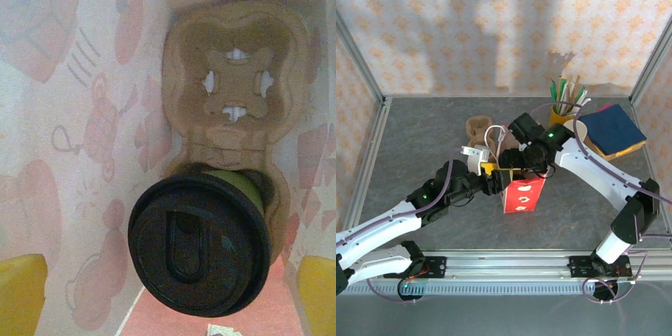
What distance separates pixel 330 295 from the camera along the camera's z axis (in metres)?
0.076

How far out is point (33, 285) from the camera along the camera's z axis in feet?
0.285

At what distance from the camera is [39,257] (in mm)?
90

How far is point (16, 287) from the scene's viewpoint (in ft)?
0.257

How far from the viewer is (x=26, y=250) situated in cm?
10.5

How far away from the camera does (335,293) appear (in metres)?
0.073

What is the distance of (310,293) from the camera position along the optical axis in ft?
0.283

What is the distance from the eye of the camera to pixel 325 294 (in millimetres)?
78

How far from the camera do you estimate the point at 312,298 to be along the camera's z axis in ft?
0.279
